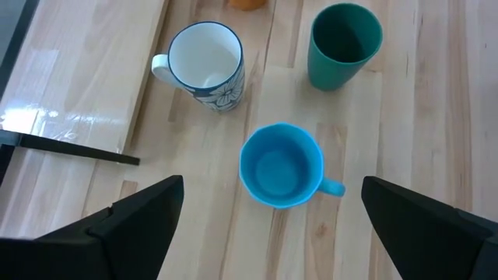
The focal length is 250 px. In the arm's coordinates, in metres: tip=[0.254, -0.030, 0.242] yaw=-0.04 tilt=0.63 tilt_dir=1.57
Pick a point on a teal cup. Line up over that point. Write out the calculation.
Teal cup: pixel (346, 29)
Spot straight below the gripper: (265, 202)
Error right in the image ≈ 0.106 m
Error up in the image ≈ 0.212 m
Image right, in the arm's axes = (cos(yaw), sin(yaw)) = (cos(-0.04), sin(-0.04)) = (0.999, -0.040)
Image up, in the arm's axes = (-sin(yaw), cos(yaw)) = (0.040, 0.999)
Move = error right × image right + error up × image up = 0.106 × (0.999, -0.040) + 0.212 × (0.040, 0.999) = (0.114, 0.208) m
Target = tip + move = (0.254, -0.030) + (0.114, 0.208) = (0.368, 0.178) m
Length of the move = √(0.114² + 0.208²) = 0.237 m
Lined up before the move (within 0.02 m)? 0.237 ≥ 0.02, so no
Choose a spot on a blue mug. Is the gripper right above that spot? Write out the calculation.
Blue mug: pixel (281, 172)
Spot straight below the gripper: (265, 202)
Error right in the image ≈ 0.023 m
Error up in the image ≈ 0.044 m
Image right, in the arm's axes = (cos(yaw), sin(yaw)) = (cos(-0.04), sin(-0.04)) = (0.999, -0.040)
Image up, in the arm's axes = (-sin(yaw), cos(yaw)) = (0.040, 0.999)
Move = error right × image right + error up × image up = 0.023 × (0.999, -0.040) + 0.044 × (0.040, 0.999) = (0.025, 0.043) m
Target = tip + move = (0.254, -0.030) + (0.025, 0.043) = (0.279, 0.013) m
Length of the move = √(0.025² + 0.043²) = 0.050 m
Lined up (within 0.02 m)? 0.050 ≥ 0.02, so no
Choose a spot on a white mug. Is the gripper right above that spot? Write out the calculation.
White mug: pixel (199, 67)
Spot straight below the gripper: (265, 202)
Error right in the image ≈ -0.077 m
Error up in the image ≈ 0.158 m
Image right, in the arm's axes = (cos(yaw), sin(yaw)) = (cos(-0.04), sin(-0.04)) = (0.999, -0.040)
Image up, in the arm's axes = (-sin(yaw), cos(yaw)) = (0.040, 0.999)
Move = error right × image right + error up × image up = -0.077 × (0.999, -0.040) + 0.158 × (0.040, 0.999) = (-0.071, 0.161) m
Target = tip + move = (0.254, -0.030) + (-0.071, 0.161) = (0.183, 0.131) m
Length of the move = √((-0.071)² + 0.161²) = 0.176 m
Lined up (within 0.02 m)? 0.176 ≥ 0.02, so no
